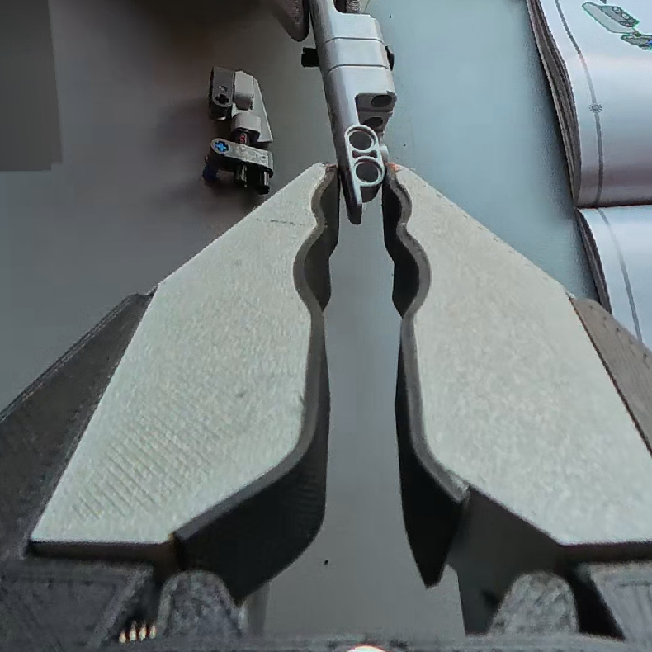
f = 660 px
Need the closer of the spot at (294,65) and the spot at (560,542) to the camera. the spot at (560,542)
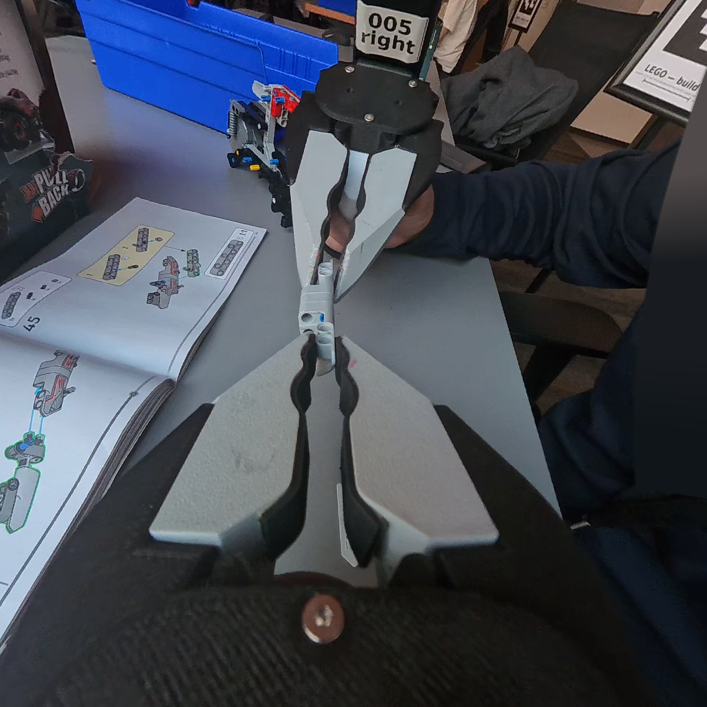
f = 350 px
Need the closer of the spot at (171,102) and the spot at (466,114) to the camera. the spot at (171,102)
